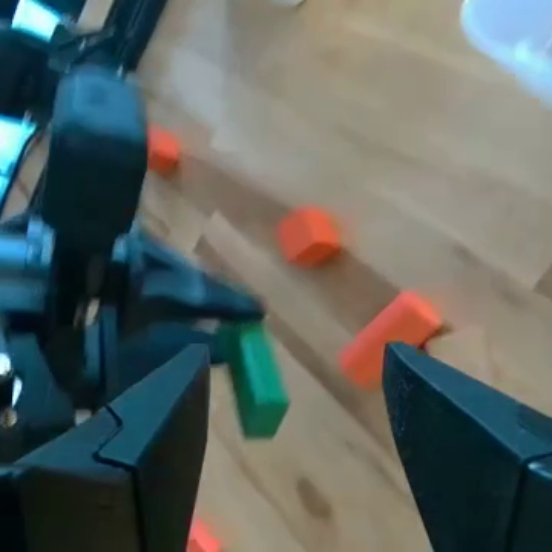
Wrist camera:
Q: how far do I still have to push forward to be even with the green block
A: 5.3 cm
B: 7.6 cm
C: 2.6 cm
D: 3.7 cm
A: B
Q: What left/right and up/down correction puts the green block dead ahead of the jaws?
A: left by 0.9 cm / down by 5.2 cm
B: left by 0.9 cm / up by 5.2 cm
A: A
